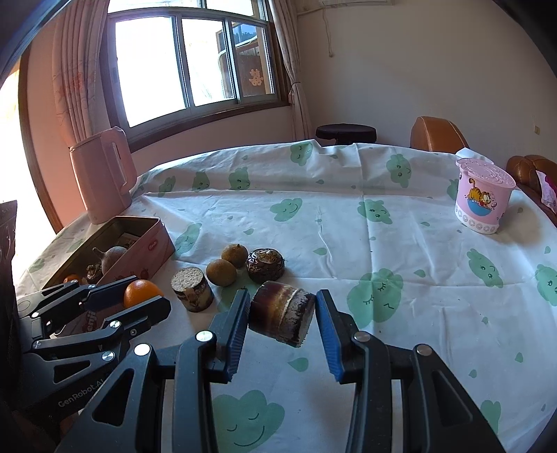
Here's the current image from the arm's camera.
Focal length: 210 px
Query: Pick the farther one: the pink kettle @ 103,181 or the orange @ 141,293. Answer in a sentence.
Result: The pink kettle is further away.
Query: depth from camera for point 418,145
Tell me briefly.
Result: 117 cm or so.
Query: Which object lies further away from the lens, point 323,112 or point 258,97? Answer in a sentence.
Result: It's point 323,112.
Query: What depth does the camera see point 243,96 at? Tell me briefly.
Result: Roughly 159 cm.
Query: How far into the scene is point 327,74, counting from the camera? Answer in a sentence.
Result: I'd estimate 182 cm.
Query: Which is at a greater distance from the camera, point 270,226 or point 369,73? Tell me briefly.
Result: Point 369,73, by depth.
